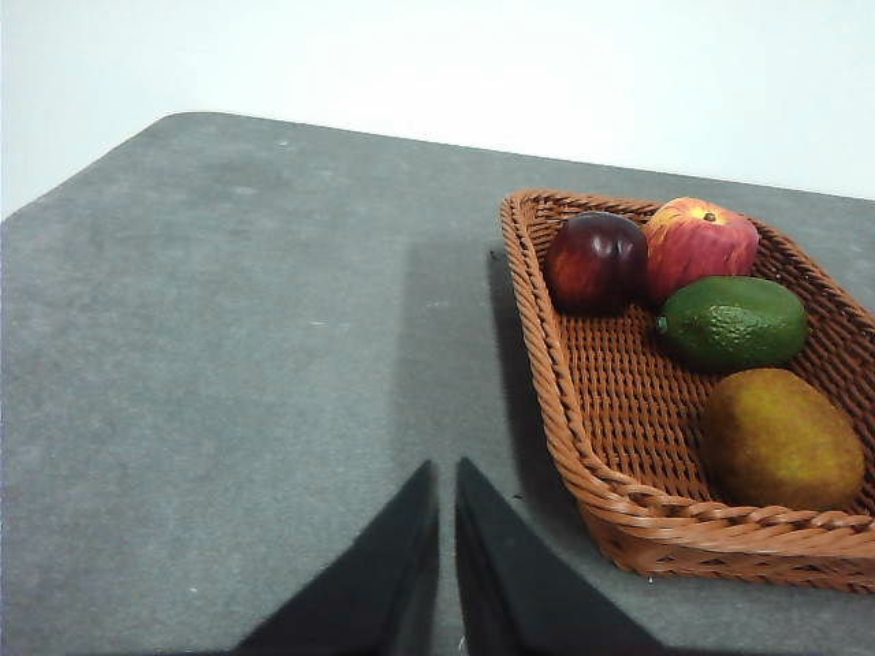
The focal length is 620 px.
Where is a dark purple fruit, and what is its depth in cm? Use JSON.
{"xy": [596, 264], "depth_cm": 36.7}
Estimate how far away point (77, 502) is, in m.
0.241
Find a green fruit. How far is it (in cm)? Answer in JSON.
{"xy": [733, 321], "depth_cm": 33.3}
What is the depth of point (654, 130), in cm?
70.4
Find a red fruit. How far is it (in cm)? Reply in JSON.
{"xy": [702, 243], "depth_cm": 37.0}
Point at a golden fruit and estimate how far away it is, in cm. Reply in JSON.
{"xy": [782, 439], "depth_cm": 25.3}
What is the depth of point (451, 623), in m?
0.220
